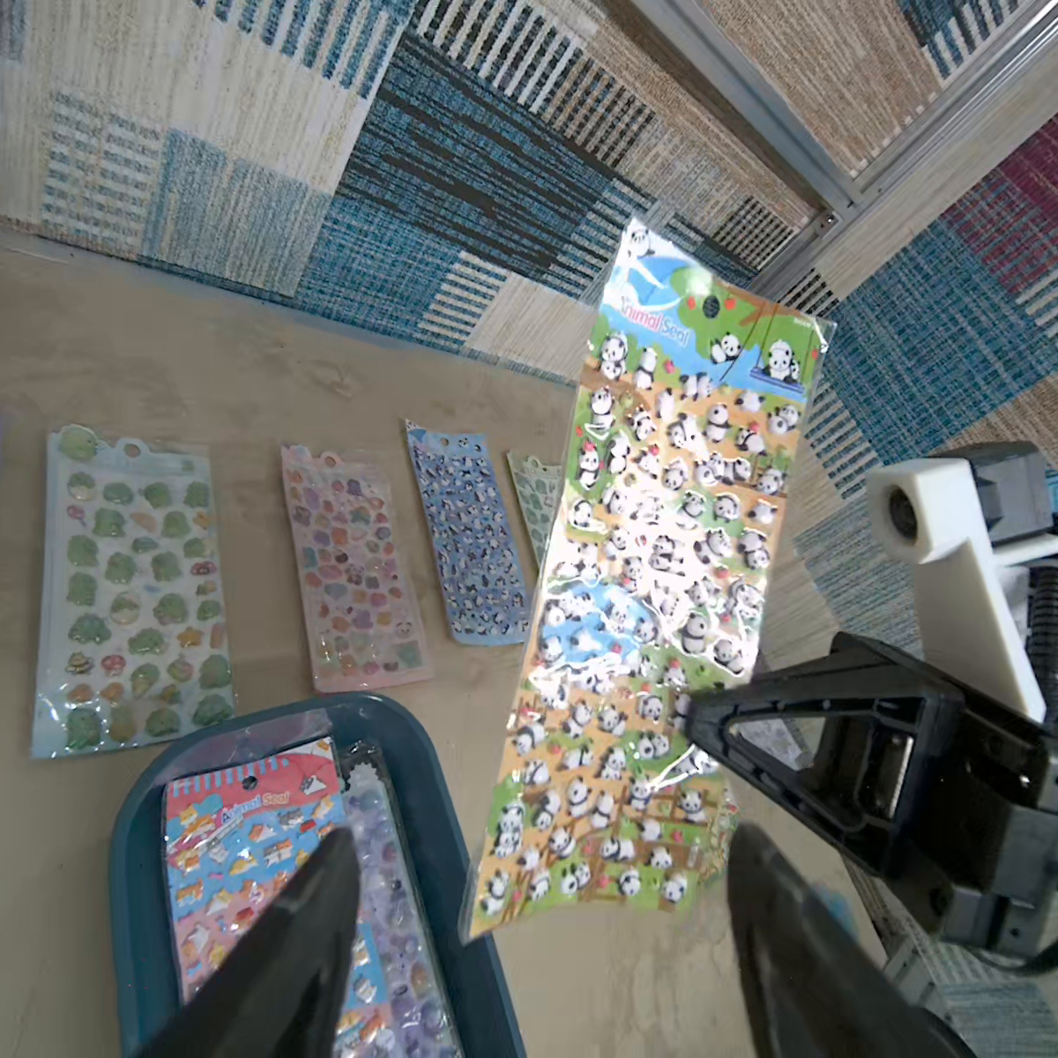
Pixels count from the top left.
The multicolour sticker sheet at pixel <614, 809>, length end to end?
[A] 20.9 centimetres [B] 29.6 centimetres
[A] 20.9 centimetres

